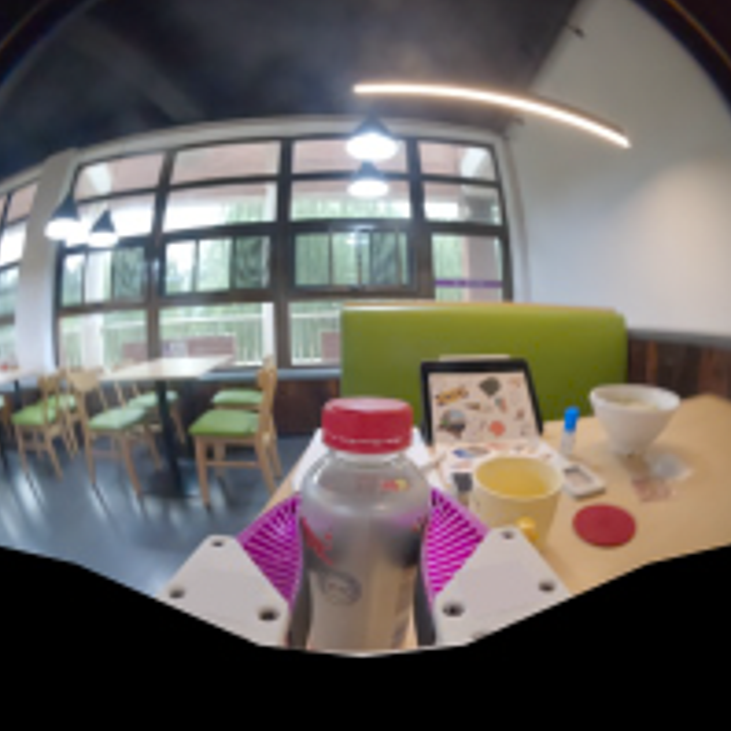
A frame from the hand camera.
### Need depth of the small red lid seen at (x=607, y=526) from the camera. (in centimeters) Return JSON.
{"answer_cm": 25.0}

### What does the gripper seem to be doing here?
Gripping a red-capped bottle

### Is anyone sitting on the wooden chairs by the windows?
No, they are empty

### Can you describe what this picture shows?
A gripper with purple fingers holds a red-capped bottle near a wooden table with a yellow cup, a white bowl and a sticker-covered device, in a café-like room with large windows and green seating.

